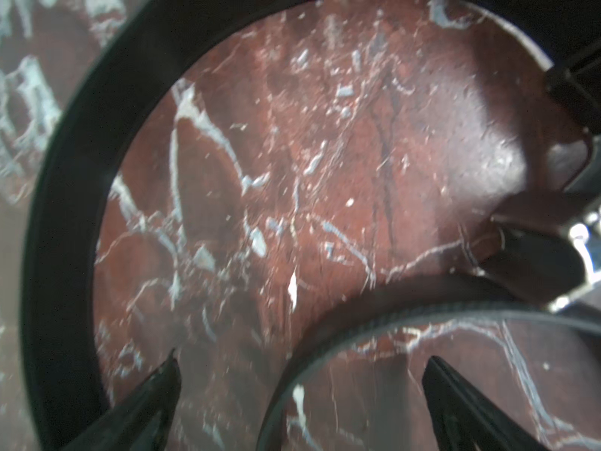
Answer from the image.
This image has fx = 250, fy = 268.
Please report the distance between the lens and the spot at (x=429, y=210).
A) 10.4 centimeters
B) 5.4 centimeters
A
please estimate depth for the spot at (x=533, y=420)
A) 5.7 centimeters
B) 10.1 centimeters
B
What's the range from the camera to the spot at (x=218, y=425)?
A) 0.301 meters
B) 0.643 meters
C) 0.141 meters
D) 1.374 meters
C
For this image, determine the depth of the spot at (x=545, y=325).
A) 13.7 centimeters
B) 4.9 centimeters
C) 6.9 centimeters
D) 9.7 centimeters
D
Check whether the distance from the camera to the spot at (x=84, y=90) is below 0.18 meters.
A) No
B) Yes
B
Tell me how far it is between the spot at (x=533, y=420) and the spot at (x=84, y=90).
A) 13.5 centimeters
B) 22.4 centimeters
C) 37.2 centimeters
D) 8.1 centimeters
B
